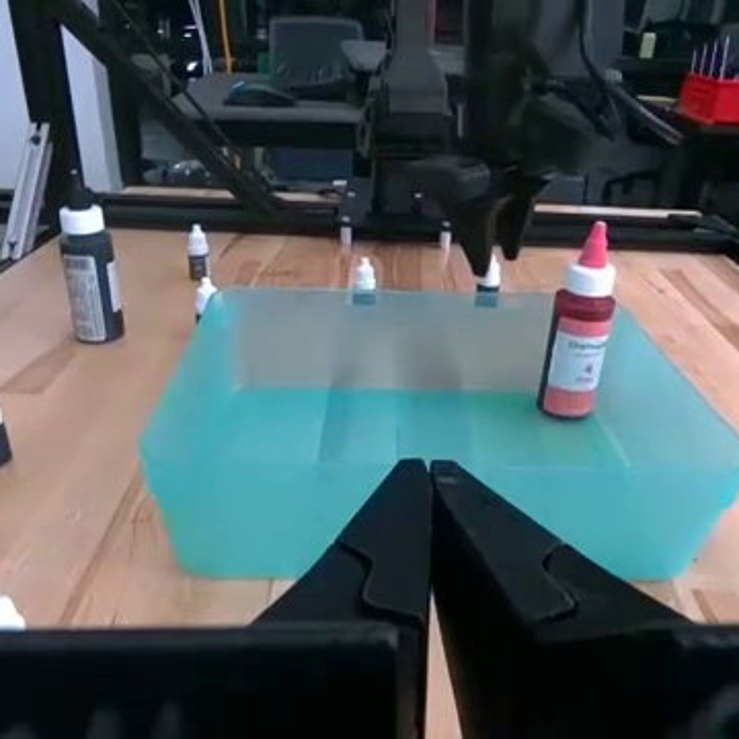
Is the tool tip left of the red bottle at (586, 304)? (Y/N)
Y
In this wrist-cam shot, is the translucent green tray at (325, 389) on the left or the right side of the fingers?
left
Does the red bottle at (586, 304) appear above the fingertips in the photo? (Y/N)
Y
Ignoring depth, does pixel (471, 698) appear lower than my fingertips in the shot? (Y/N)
Y
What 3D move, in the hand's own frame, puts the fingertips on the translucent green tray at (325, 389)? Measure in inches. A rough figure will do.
left by 2, down by 4, forward by 12
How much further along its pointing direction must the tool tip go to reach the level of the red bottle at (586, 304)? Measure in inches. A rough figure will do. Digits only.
11
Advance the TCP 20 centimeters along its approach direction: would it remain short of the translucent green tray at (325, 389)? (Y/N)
Y
